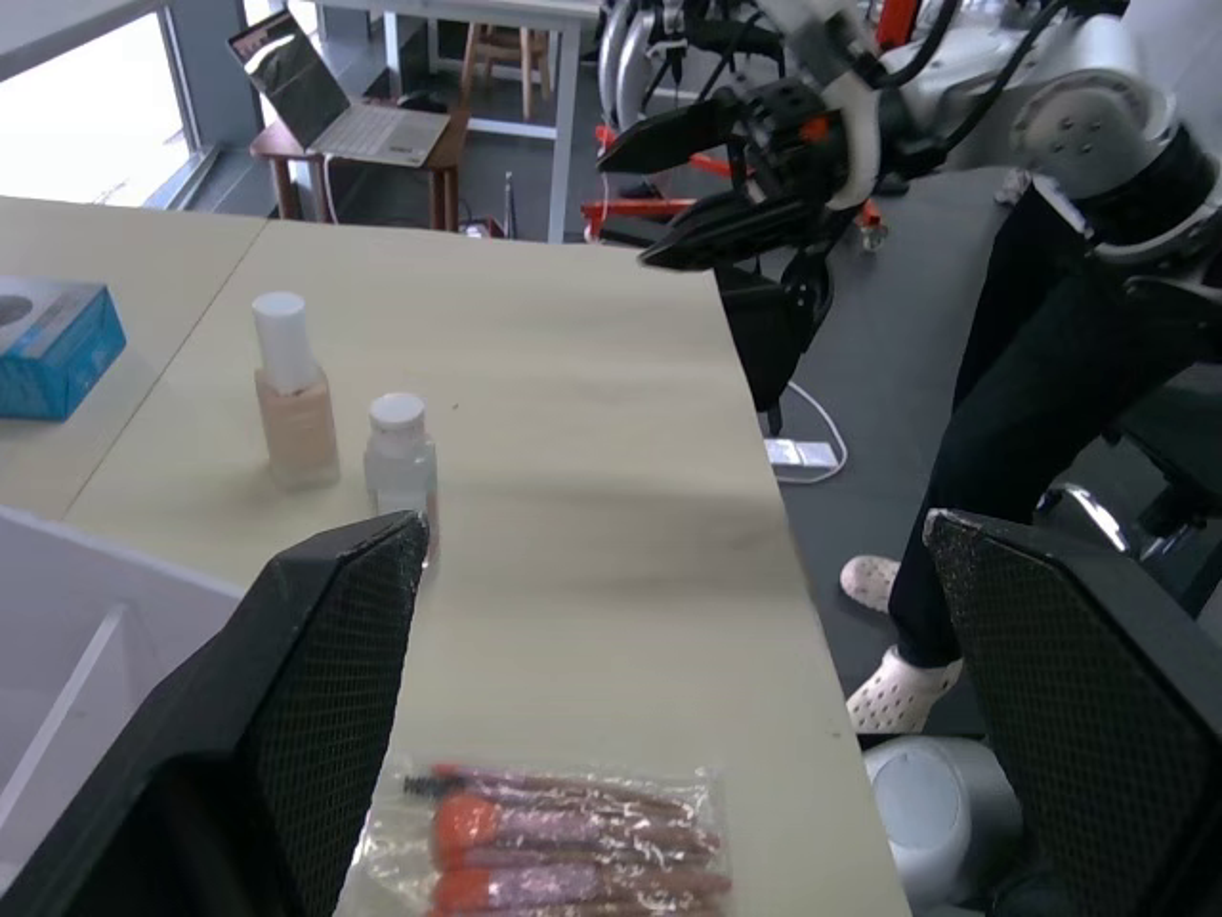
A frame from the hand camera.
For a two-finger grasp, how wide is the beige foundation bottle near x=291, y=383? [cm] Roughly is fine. 3
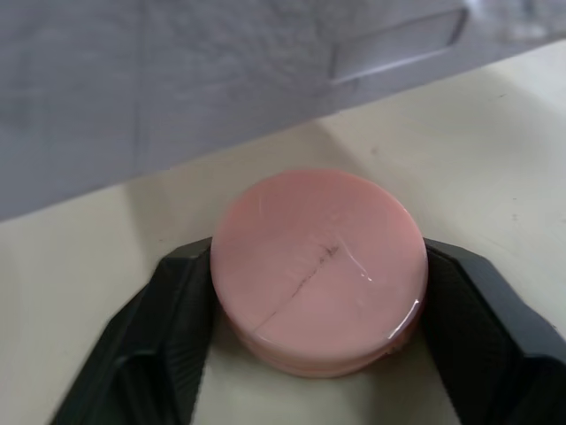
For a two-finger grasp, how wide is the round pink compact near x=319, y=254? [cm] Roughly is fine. 5
